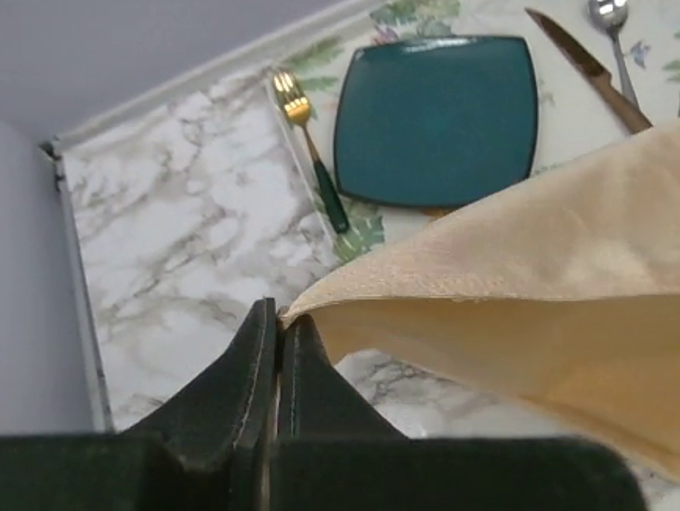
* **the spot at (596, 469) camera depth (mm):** 33
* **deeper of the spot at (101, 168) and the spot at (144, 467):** spot at (101, 168)
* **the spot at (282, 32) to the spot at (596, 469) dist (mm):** 708
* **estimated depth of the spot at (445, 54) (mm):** 603
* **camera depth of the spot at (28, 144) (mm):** 713
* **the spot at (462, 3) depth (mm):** 648
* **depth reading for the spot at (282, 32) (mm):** 685
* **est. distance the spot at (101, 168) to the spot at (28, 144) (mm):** 112
